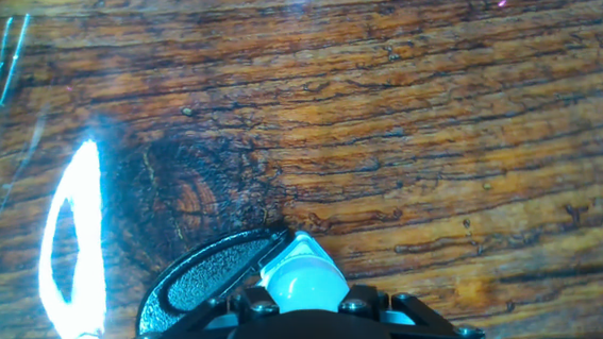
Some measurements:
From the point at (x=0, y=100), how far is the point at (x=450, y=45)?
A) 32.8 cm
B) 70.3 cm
A
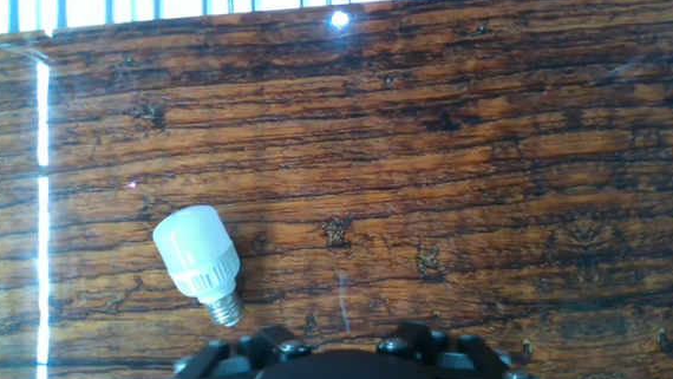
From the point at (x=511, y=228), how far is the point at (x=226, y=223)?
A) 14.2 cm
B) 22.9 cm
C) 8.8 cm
B
